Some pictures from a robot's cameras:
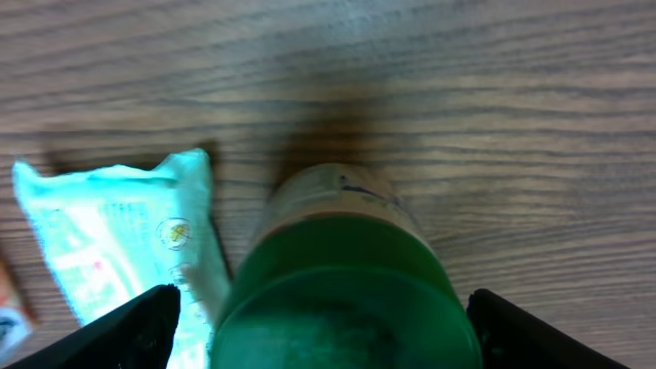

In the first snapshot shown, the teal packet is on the left.
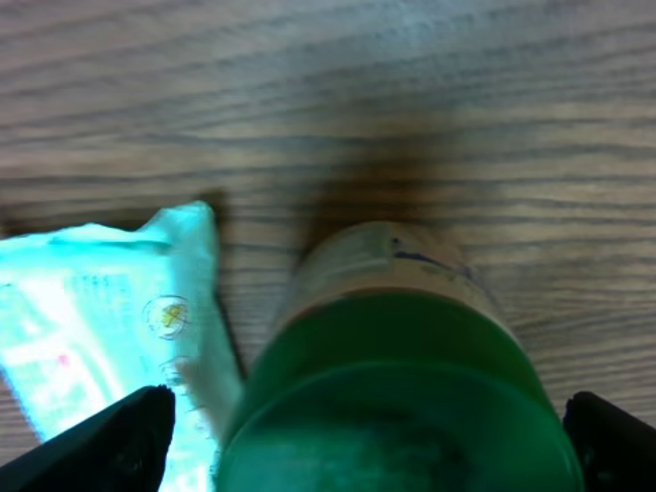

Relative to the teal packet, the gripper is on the right.
